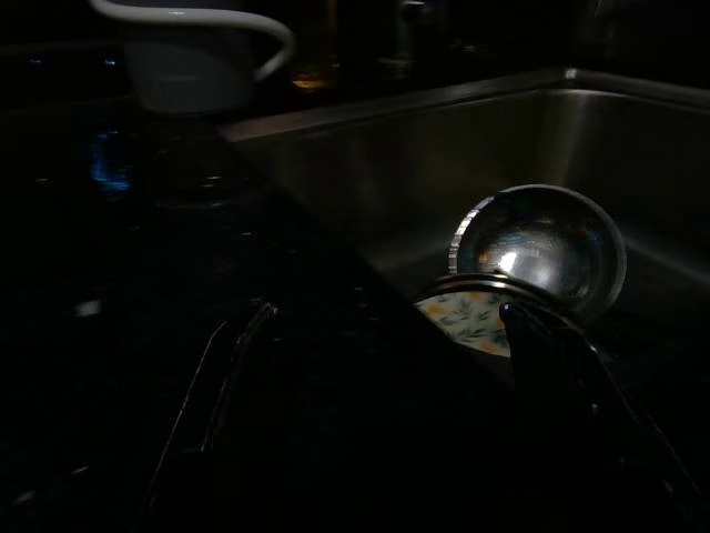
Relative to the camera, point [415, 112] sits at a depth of 0.500 m.
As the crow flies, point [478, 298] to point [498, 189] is 0.239 m.
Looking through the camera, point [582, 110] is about 0.573 m away.
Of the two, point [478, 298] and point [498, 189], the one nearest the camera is point [478, 298].
